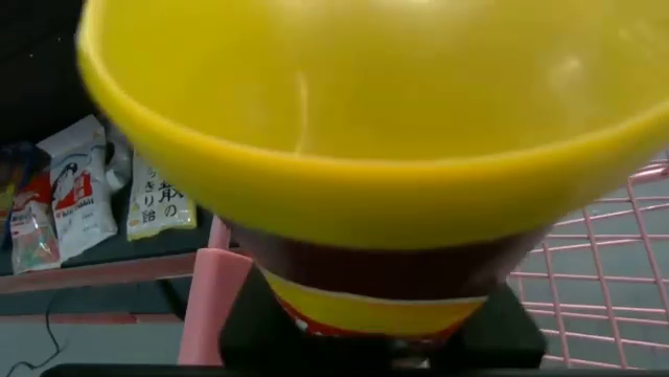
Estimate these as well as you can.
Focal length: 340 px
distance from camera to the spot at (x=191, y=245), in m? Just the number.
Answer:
0.444
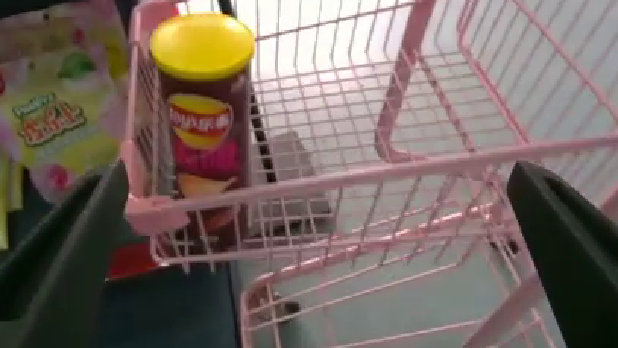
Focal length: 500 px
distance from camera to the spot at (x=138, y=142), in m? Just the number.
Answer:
0.416
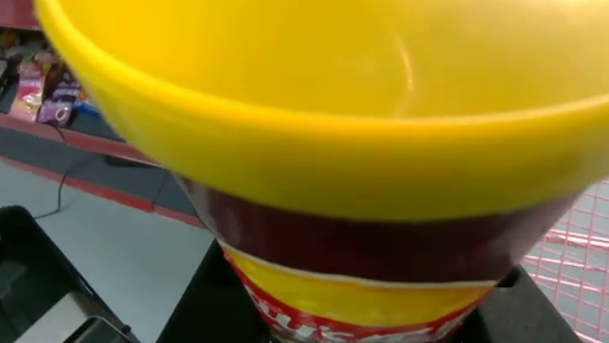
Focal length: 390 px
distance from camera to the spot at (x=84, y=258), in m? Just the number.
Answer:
1.359
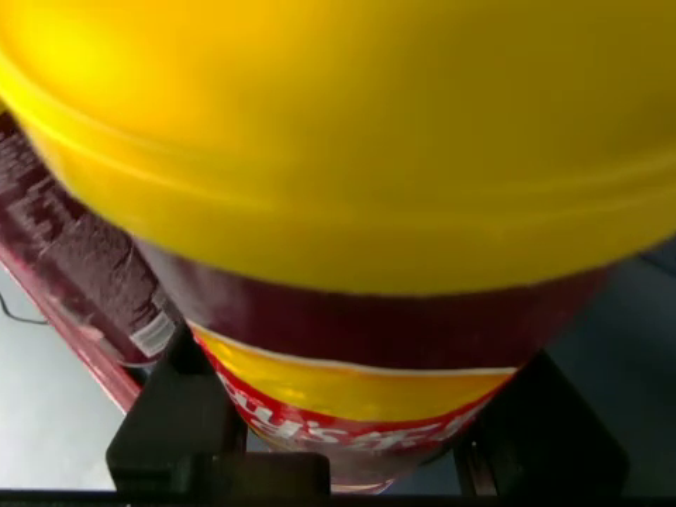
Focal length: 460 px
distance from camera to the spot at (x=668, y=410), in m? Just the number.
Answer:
0.272
